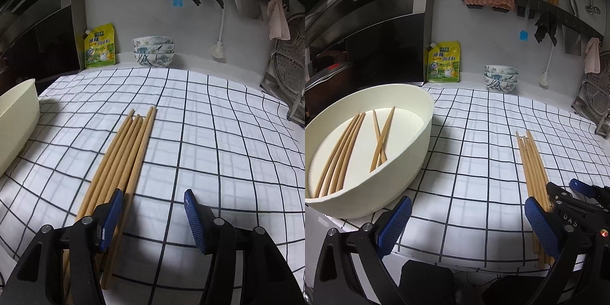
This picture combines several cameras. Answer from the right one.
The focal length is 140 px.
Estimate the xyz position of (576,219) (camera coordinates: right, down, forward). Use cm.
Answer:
(11.4, 6.4, 9.2)

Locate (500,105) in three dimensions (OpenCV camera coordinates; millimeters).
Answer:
(123, -138, 387)

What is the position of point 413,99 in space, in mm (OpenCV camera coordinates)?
(-92, -108, 273)

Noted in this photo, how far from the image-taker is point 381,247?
0.059 metres

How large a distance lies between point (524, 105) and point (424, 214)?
40.3 centimetres

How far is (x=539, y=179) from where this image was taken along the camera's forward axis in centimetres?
20.3

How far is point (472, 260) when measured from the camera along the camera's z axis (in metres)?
0.121

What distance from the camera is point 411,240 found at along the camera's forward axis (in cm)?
13.4

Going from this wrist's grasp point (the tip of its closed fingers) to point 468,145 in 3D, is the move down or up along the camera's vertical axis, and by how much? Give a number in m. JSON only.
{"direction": "up", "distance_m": 0.052}

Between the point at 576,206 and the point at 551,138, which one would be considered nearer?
the point at 576,206

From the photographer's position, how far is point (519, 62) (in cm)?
45.9

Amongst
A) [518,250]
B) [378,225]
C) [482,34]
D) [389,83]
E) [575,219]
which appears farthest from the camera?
[389,83]

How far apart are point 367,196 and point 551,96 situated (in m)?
0.707

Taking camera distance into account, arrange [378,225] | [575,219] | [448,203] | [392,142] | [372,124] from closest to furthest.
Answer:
[378,225], [575,219], [448,203], [392,142], [372,124]

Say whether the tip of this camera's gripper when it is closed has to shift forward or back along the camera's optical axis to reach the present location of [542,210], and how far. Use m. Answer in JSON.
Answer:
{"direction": "back", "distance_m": 0.048}

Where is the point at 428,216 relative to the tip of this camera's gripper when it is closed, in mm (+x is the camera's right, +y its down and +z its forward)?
(-46, 38, 32)

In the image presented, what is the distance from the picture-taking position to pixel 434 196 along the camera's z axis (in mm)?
184

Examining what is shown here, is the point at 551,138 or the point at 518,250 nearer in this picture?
the point at 518,250

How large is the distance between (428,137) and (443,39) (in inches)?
19.93

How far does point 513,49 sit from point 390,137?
541 millimetres

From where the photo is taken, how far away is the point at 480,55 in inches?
18.57

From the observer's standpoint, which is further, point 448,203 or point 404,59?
point 404,59

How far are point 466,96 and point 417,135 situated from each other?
311 mm

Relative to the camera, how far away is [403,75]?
19.34 inches

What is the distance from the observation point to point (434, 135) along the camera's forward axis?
27.6cm

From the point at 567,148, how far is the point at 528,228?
23.7 cm

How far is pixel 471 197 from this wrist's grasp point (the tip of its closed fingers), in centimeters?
6.1
